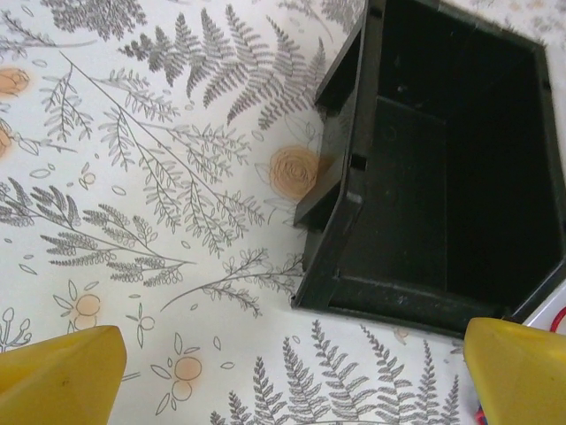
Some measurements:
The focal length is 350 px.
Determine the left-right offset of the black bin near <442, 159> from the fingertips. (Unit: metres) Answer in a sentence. Compared with the fingertips, the black bin near <442, 159> sits off to the side by 0.116 m to the right.
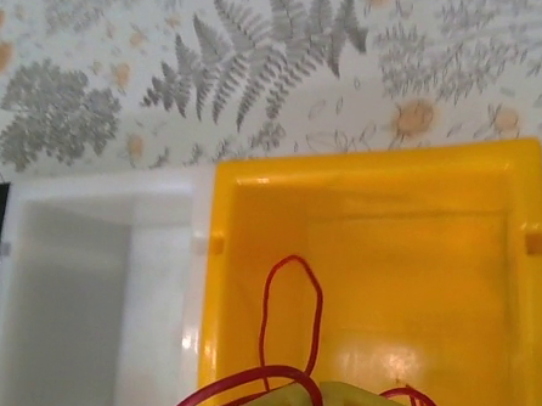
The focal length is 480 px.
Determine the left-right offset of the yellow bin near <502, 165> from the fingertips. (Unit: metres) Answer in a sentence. Compared with the fingertips, the yellow bin near <502, 165> sits off to the side by 0.061 m to the right.
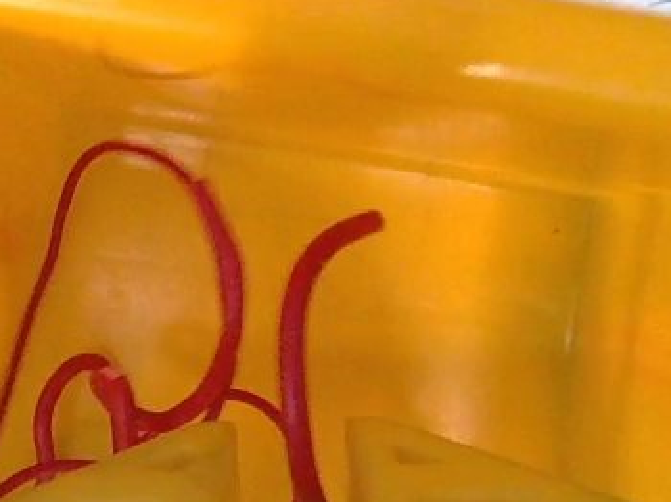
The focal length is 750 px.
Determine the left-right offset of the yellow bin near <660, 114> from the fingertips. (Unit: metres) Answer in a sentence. Compared with the fingertips, the yellow bin near <660, 114> sits off to the side by 0.034 m to the right.
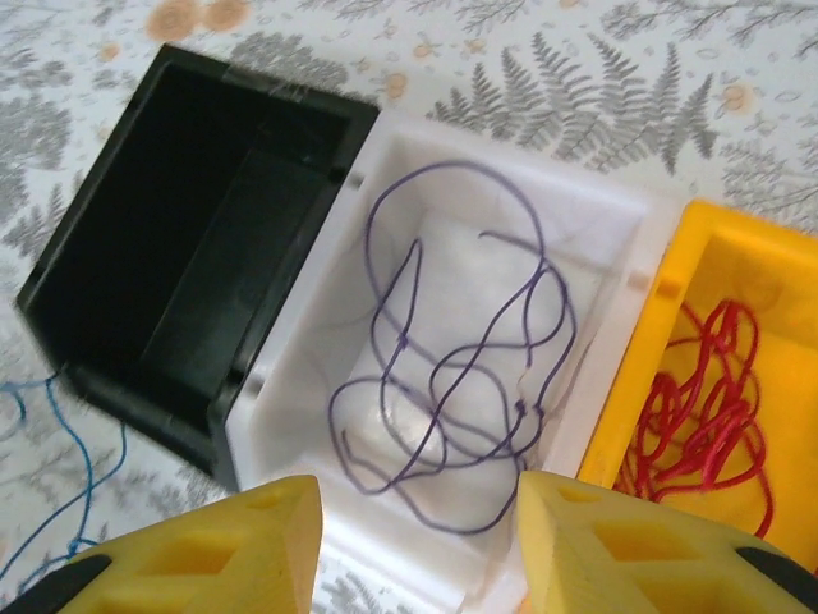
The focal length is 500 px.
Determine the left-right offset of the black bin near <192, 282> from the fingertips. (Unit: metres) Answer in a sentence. Compared with the fingertips, the black bin near <192, 282> sits off to the side by 0.129 m to the left.
